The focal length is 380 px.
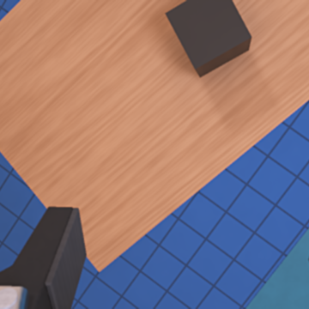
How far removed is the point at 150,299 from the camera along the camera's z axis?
0.415 metres

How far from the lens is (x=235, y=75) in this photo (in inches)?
15.01

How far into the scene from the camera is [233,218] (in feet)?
1.285

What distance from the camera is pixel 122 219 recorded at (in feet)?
1.363

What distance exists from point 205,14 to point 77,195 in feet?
0.758

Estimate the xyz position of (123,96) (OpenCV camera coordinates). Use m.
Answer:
(-0.033, -0.061, 0.406)

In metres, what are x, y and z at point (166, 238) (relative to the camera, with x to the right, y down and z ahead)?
(0.013, 0.091, 0.408)

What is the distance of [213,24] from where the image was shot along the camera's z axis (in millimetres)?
328

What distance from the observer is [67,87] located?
0.418 m

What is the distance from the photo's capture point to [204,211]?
0.397 meters

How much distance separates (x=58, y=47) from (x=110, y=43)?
0.191 ft

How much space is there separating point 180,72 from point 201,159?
93 millimetres

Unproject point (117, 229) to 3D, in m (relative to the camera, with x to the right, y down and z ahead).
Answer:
(-0.040, 0.082, 0.417)

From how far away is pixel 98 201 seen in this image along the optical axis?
1.376 ft

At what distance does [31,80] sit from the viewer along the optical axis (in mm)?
425

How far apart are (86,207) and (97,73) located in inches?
5.72
